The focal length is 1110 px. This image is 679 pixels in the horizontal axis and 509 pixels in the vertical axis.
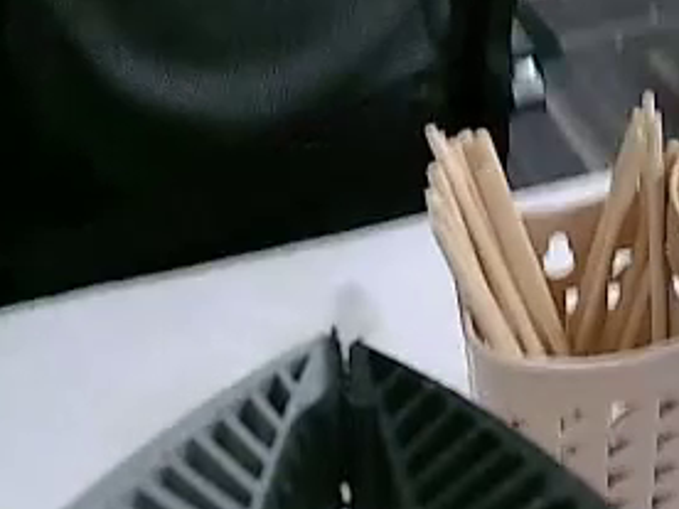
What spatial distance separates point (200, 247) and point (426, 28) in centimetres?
25.6

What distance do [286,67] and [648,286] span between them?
1.649 feet

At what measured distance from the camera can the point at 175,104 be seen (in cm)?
82.2

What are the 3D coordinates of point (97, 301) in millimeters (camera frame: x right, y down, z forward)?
(-130, 24, 613)

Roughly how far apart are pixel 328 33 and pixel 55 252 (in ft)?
0.920

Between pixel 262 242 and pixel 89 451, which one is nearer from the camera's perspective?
pixel 89 451

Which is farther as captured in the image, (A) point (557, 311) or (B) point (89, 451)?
(B) point (89, 451)

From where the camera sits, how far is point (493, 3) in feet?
2.692

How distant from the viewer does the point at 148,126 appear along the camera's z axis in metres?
0.834

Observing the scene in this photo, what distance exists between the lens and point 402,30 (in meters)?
0.836

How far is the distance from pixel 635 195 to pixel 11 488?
317 mm

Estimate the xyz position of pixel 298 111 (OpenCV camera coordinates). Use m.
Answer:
(-0.031, -0.110, 0.851)

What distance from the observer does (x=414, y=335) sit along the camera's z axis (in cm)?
55.7

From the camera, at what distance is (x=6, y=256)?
2.922 feet

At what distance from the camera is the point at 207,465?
10.7cm

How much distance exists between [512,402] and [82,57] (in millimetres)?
535

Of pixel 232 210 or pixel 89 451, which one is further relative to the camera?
pixel 232 210

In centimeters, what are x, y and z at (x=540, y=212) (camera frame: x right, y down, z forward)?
(7.1, -1.5, 39.2)

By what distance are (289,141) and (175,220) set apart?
4.40 inches

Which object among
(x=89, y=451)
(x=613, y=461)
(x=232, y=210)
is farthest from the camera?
(x=232, y=210)

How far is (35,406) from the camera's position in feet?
1.834

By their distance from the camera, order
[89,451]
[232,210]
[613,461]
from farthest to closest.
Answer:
[232,210] > [89,451] > [613,461]

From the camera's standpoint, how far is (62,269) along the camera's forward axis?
2.967 feet
